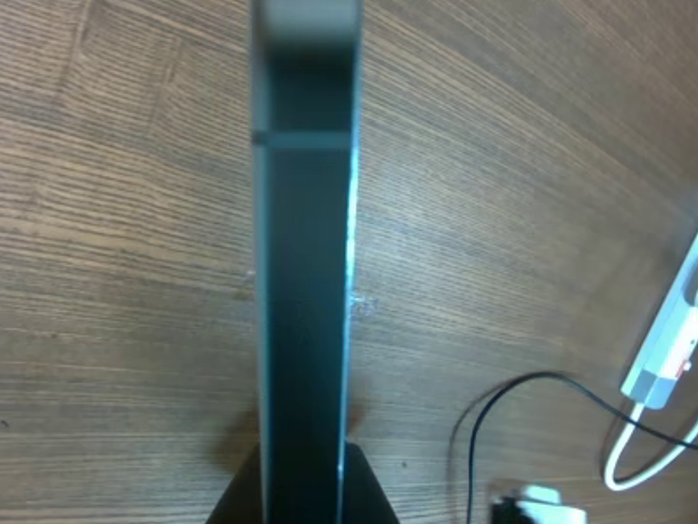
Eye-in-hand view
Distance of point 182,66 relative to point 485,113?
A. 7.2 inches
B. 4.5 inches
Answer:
A
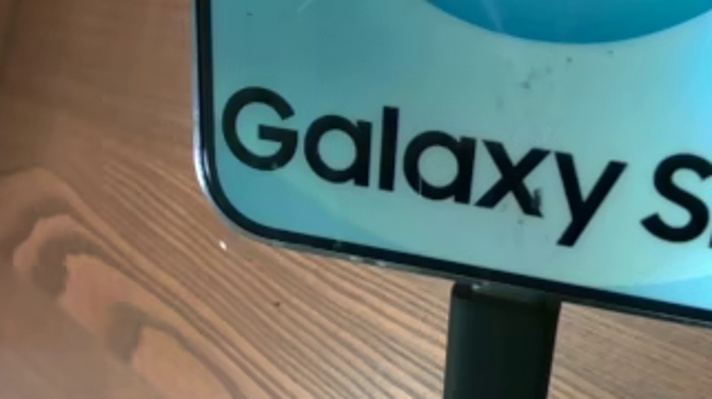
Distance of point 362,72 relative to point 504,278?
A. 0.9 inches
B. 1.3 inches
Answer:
A
